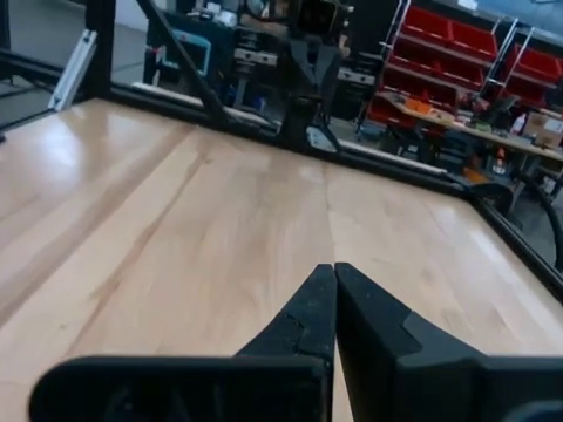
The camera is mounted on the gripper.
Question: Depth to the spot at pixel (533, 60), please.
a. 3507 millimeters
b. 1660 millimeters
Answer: a. 3507 millimeters

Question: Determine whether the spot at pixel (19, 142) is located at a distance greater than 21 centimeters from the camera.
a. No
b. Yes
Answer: b. Yes

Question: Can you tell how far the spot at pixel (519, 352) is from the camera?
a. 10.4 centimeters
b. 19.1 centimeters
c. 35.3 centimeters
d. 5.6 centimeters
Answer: c. 35.3 centimeters

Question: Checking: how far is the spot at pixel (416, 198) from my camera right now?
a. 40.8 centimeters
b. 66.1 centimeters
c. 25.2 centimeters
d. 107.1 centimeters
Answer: b. 66.1 centimeters

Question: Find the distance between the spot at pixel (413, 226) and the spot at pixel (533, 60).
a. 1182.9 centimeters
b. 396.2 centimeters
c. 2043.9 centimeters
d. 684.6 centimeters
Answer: b. 396.2 centimeters

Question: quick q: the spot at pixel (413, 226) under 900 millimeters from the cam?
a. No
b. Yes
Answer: b. Yes

